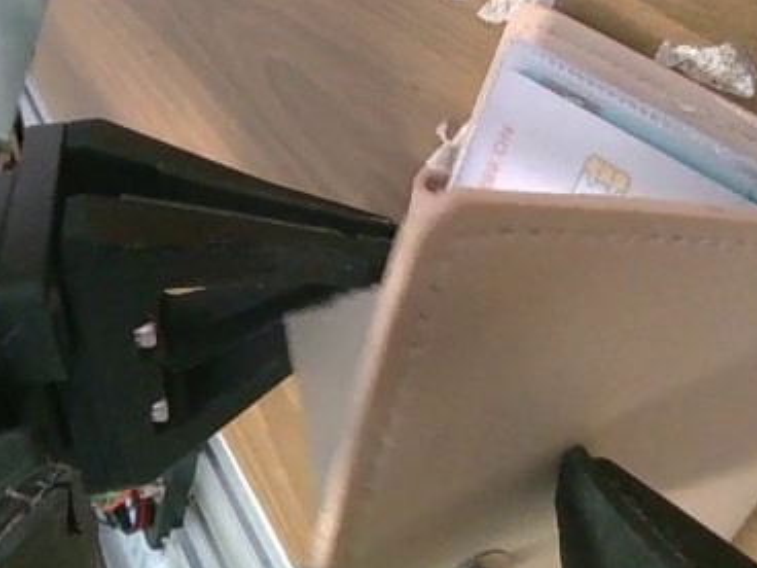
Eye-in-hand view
### Does the direction the gripper faces take it within 2cm of the pale VIP card @ column 537, row 143?
No

### The beige card holder @ column 675, row 338, left or right of the fingertips, and how much?
Probably 3.8cm right.

### If the end effector travels 10cm straight along where it's pointed, does it stop short of the pale VIP card @ column 537, row 143?
No

### tell me up or down in the wrist image to point at the beige card holder @ column 675, row 338
Direction: up.

### i need the depth for the beige card holder @ column 675, row 338
It's about 8.8cm away.

